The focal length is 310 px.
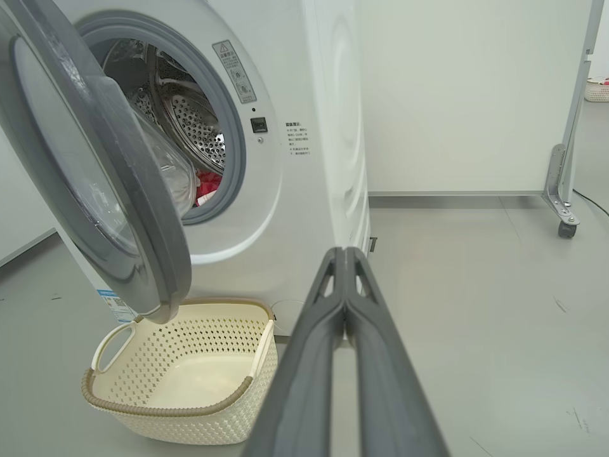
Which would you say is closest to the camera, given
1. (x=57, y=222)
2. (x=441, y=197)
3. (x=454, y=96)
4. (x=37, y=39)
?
(x=37, y=39)

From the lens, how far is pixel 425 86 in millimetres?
823

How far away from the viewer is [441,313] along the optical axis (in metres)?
0.662

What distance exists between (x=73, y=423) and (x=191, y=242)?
39.3cm

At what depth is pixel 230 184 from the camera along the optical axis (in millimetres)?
486

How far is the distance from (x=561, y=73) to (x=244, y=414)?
3.305 feet

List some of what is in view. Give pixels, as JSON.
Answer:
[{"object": "door", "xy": [117, 209]}]

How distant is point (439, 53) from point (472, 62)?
0.280ft

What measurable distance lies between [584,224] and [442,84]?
0.592m

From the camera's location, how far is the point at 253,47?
1.162ft

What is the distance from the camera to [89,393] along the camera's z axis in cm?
44.8

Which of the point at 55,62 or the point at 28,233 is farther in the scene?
the point at 28,233

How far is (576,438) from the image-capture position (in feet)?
1.358

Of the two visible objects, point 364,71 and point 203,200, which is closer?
point 203,200

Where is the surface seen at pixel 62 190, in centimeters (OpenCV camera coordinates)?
(-38.7, -6.2, 52.7)

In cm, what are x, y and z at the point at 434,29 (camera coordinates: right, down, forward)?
(32.2, -49.3, 73.9)

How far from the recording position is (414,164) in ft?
3.174

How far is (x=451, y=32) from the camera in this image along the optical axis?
2.401 feet
